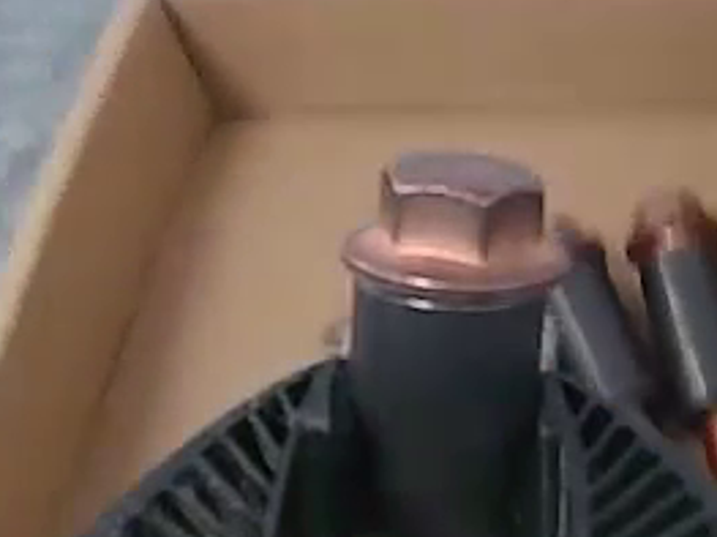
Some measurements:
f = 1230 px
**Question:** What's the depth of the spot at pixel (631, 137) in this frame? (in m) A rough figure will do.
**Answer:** About 0.28 m.

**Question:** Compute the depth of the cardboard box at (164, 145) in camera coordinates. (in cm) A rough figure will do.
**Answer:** About 29 cm.

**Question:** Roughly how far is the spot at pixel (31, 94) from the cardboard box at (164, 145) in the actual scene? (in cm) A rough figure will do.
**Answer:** About 6 cm.

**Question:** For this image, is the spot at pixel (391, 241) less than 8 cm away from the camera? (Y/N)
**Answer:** N.

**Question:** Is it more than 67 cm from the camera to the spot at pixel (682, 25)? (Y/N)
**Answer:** N.

